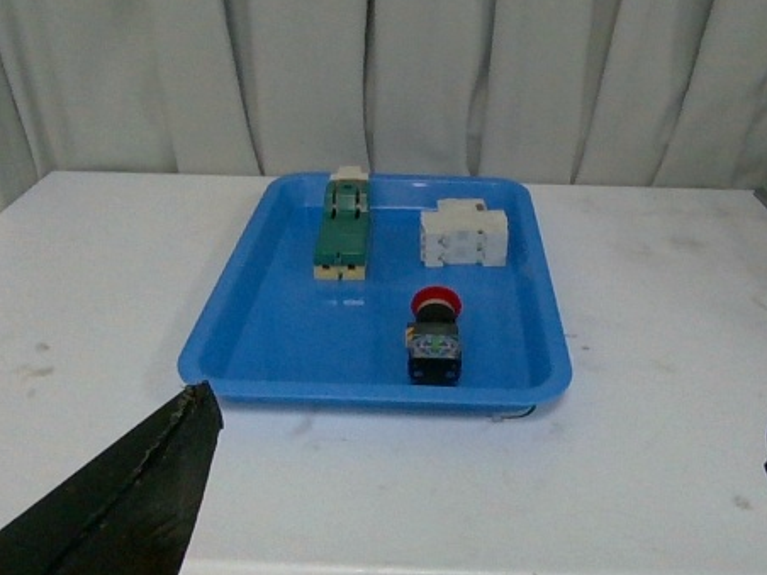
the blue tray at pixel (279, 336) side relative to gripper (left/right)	left
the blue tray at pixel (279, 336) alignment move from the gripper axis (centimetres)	left 11.7, down 24.9
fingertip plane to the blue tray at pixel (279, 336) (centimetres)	34.0
